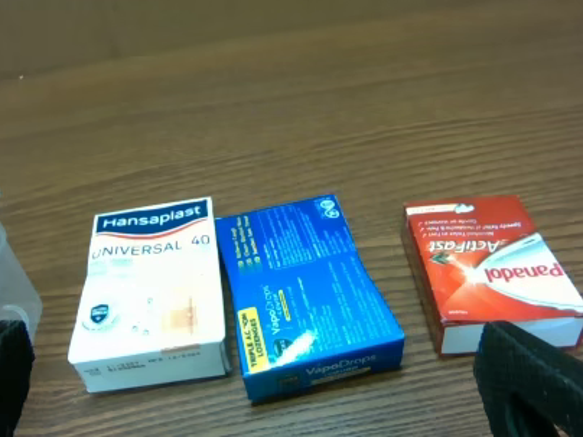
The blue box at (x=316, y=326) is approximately 2.9 inches in width.
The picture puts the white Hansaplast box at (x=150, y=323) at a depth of 9.6 inches.
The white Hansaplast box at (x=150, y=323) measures 3.0 inches across.
